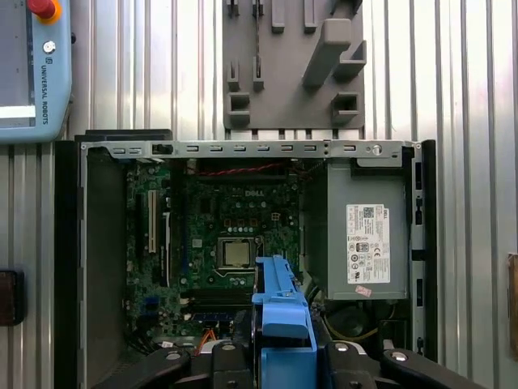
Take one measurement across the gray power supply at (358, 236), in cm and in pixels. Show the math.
Real size ~ 12.3 cm
Edge pixels: (357, 173), (359, 298)
Apparent size = sqrt((359 - 357)**2 + (298 - 173)**2) = 125 px
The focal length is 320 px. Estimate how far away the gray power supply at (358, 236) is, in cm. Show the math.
Distance from the camera = focal length * real size / apparent size = 320 * 12.3 / 125 = 31.5 cm
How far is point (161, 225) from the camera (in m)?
0.386
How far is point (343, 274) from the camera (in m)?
0.314
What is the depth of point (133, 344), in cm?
40.1
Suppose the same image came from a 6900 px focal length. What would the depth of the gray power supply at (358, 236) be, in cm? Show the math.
Distance from the camera = focal length * real size / apparent size = 6900 * 12.3 / 125 = 679.0 cm
